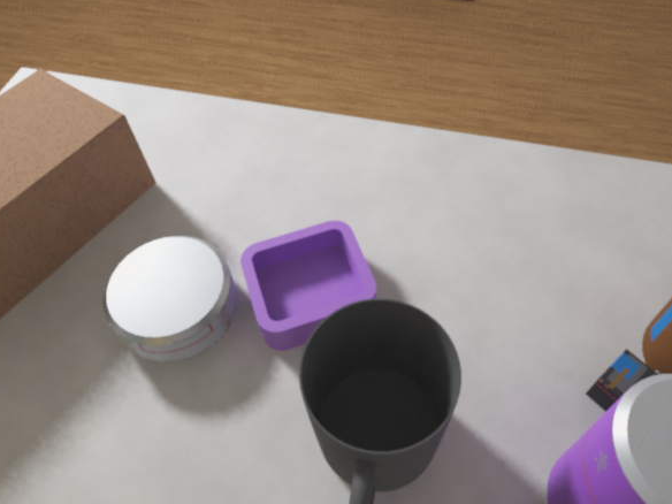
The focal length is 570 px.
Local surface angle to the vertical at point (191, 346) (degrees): 0
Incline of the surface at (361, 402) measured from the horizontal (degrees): 0
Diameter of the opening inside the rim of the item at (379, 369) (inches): 3.1
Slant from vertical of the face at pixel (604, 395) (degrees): 0
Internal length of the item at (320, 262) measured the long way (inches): 2.6
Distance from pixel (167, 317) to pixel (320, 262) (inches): 4.5
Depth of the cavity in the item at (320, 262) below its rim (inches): 0.8
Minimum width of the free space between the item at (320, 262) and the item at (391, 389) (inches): 1.2
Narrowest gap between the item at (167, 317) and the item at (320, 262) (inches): 0.3
